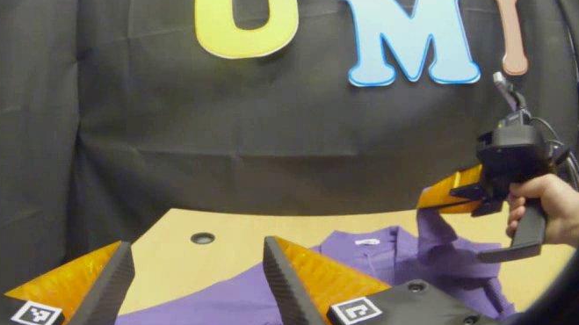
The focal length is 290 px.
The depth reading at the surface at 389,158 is 75.0 cm.
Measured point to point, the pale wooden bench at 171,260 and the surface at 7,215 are 61.1 cm apart.
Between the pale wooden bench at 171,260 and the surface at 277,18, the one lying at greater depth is the surface at 277,18.
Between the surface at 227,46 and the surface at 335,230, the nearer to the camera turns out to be the surface at 335,230.
